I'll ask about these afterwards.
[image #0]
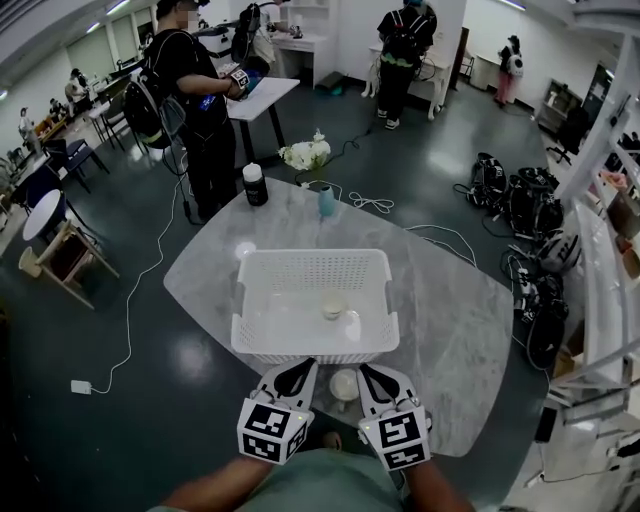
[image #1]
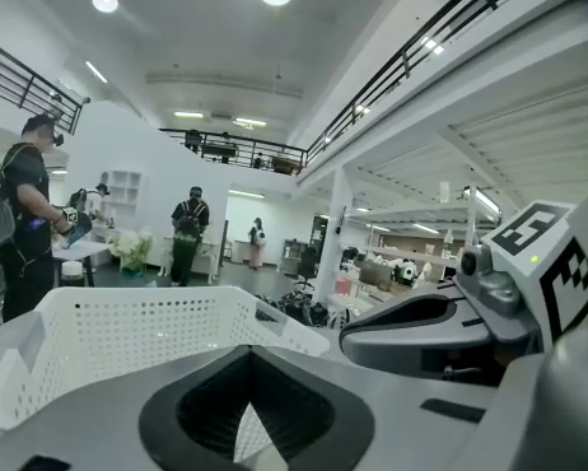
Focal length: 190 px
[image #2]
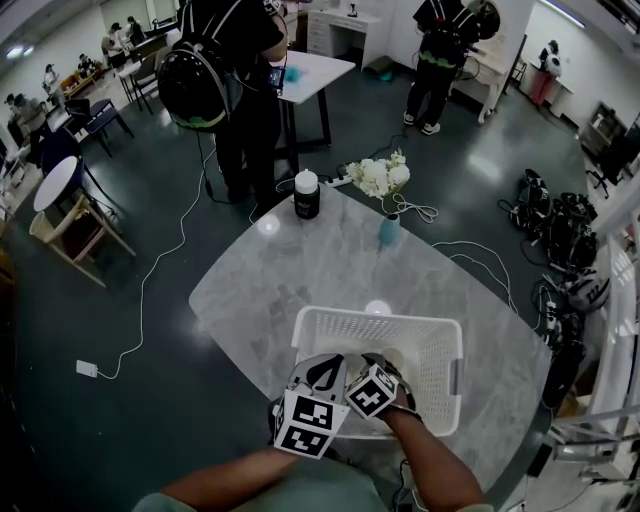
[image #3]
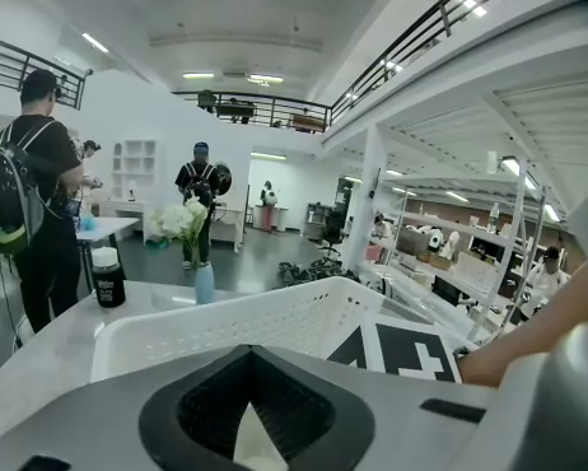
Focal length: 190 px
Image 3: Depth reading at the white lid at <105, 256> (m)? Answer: 0.34 meters.
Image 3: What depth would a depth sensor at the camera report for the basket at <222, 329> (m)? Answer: 0.19 meters.
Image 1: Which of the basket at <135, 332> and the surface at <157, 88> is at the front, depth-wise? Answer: The basket at <135, 332>.
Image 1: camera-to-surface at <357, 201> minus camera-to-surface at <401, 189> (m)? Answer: 1.02 meters.
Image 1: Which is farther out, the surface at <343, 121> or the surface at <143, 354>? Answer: The surface at <343, 121>.
